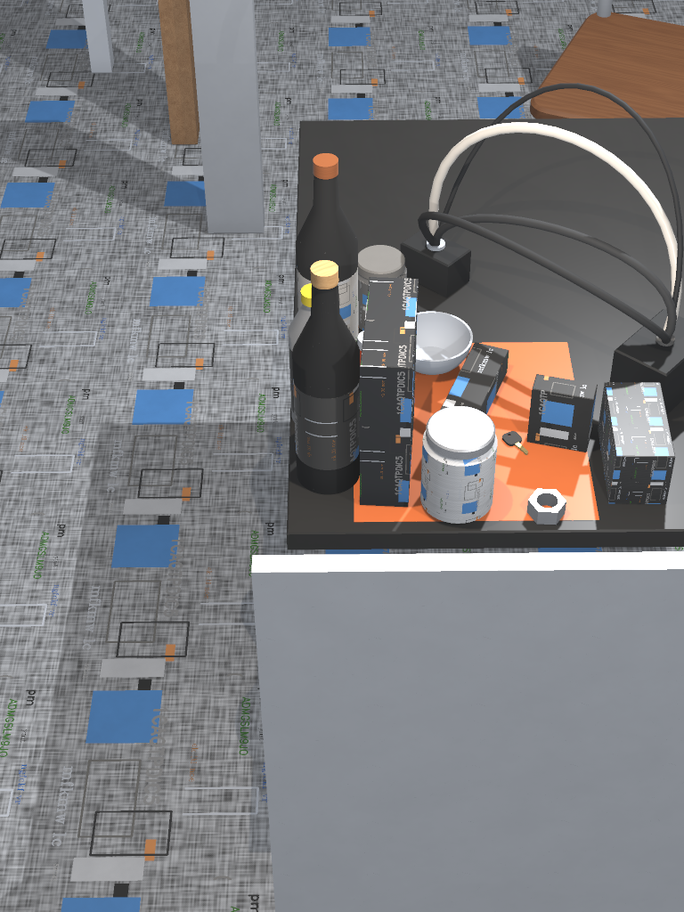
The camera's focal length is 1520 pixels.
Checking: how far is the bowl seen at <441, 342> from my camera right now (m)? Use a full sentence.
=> Relative to the camera, the bowl seen at <441, 342> sits at a depth of 1.99 metres.
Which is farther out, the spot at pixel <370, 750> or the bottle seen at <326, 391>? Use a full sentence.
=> Comparing how far the spot at pixel <370, 750> and the bottle seen at <326, 391> are from the camera, the farther is the bottle seen at <326, 391>.
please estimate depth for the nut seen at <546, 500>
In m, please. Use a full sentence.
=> From the look of it, the nut seen at <546, 500> is 1.78 metres from the camera.
